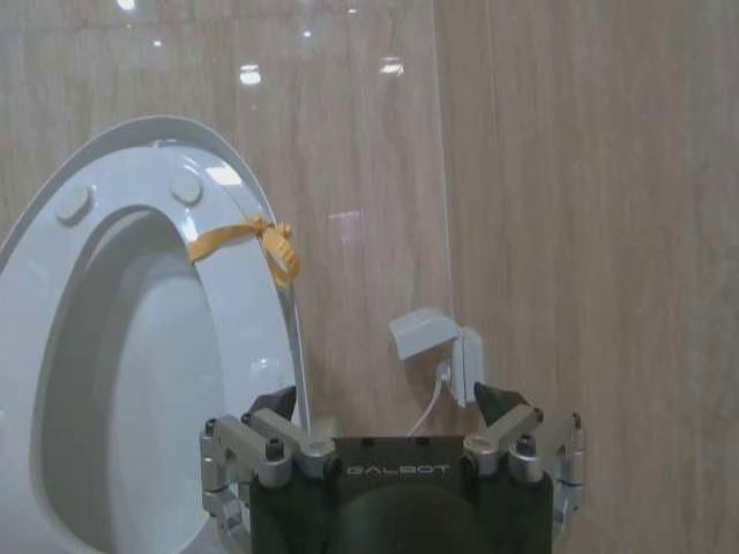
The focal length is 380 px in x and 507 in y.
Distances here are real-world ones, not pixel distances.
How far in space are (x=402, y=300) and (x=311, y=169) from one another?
26.8 centimetres

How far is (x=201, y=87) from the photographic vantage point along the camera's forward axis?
727 mm

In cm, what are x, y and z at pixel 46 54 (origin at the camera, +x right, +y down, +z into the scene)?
(-61.7, -32.1, 69.8)

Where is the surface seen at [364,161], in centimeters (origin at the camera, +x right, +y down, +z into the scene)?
(-1.9, -18.3, 75.4)

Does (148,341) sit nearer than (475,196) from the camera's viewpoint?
Yes

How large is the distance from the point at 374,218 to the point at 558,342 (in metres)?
0.40

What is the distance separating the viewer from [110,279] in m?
0.46

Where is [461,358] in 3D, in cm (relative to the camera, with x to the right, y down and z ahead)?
(15.4, 10.1, 65.4)

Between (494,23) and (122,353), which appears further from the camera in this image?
(494,23)

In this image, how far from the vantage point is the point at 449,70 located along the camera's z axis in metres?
0.78

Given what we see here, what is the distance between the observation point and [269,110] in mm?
739

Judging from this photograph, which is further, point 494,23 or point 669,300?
point 494,23

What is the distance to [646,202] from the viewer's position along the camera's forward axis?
0.32m

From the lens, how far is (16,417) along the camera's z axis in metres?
0.38

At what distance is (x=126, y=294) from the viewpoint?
1.562 feet

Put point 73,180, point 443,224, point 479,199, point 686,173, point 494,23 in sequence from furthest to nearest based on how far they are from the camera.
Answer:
point 443,224 → point 479,199 → point 494,23 → point 73,180 → point 686,173

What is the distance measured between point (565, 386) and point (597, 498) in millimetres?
96

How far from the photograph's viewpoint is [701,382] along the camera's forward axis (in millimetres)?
279

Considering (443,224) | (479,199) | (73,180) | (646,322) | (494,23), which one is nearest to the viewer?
(646,322)

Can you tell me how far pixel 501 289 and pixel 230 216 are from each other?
424 millimetres

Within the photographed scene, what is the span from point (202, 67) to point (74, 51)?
0.23 metres

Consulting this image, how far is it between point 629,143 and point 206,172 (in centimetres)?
45.1

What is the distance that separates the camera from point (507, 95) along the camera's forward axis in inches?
21.72
